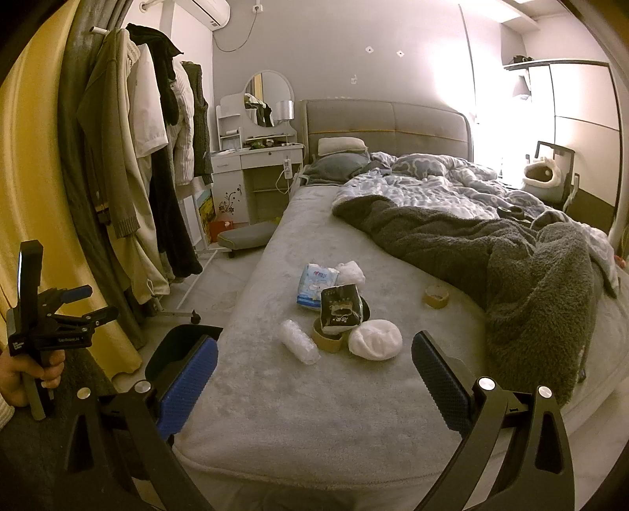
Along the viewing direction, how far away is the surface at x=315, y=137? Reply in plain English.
The distance between the lens and the surface at x=315, y=137 is 1.70 metres.
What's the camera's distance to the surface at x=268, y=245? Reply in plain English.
In this image, the depth of the surface at x=268, y=245 is roughly 0.69 metres.
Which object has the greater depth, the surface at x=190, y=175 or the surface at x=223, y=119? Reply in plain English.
Looking at the surface at x=190, y=175 and the surface at x=223, y=119, the one further back is the surface at x=223, y=119.
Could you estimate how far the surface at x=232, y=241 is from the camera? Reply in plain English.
The surface at x=232, y=241 sits 1.52 metres from the camera.
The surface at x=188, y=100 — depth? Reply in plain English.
By my estimate, the surface at x=188, y=100 is 0.83 metres from the camera.
